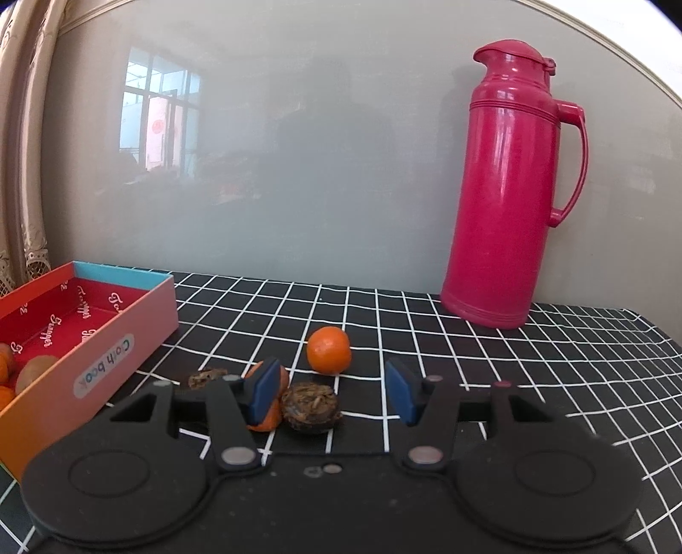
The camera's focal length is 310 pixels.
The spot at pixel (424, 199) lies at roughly 44.9cm from the camera.
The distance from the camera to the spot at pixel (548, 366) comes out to 29.5cm.
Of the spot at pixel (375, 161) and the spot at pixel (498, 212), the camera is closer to the spot at pixel (498, 212).
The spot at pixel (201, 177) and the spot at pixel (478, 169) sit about 41.0cm from each other.
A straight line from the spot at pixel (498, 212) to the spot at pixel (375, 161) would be 19.1cm long.
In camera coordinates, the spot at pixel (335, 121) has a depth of 41.7cm.
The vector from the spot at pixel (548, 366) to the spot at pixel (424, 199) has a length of 29.2cm.
